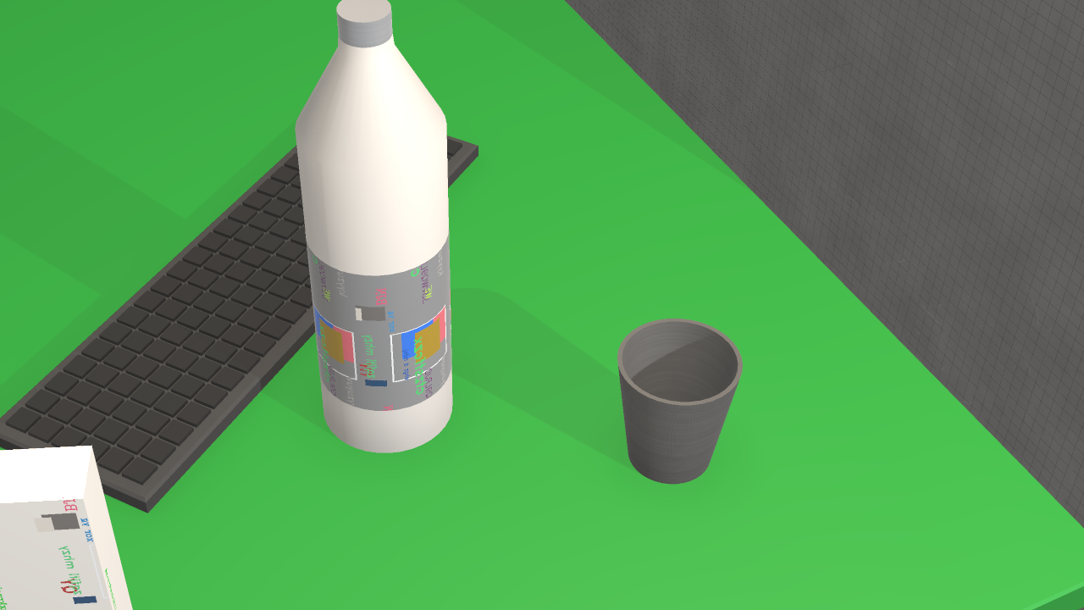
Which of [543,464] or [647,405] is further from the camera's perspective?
[543,464]

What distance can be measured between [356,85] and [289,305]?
0.939 ft

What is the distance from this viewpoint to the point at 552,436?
1038mm

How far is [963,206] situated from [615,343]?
0.297 meters

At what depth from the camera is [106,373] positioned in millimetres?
1049

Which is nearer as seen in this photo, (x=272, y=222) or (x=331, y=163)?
(x=331, y=163)

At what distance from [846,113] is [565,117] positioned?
235 millimetres

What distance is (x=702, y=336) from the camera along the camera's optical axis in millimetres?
1000

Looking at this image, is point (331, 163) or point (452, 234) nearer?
point (331, 163)

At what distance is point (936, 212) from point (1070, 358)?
16.3 cm

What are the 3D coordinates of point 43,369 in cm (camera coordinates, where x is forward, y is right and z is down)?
(107.4, -34.7, 4.5)

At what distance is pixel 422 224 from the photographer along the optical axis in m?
0.909

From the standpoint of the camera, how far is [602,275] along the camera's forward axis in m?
1.162

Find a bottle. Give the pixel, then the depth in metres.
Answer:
(378, 239), 0.901 metres

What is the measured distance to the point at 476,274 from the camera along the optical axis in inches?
45.69

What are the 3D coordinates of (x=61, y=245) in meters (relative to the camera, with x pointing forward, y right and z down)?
(1.174, -0.365, -0.045)

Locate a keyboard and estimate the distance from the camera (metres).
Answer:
(187, 345), 1.071 metres

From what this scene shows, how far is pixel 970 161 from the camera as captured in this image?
1154 mm

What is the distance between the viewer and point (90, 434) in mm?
1009
